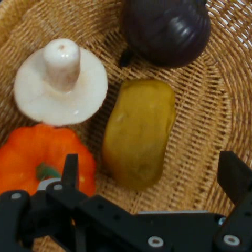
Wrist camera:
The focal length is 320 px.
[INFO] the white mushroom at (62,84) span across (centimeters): 7.8
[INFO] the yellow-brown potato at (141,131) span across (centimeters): 4.8
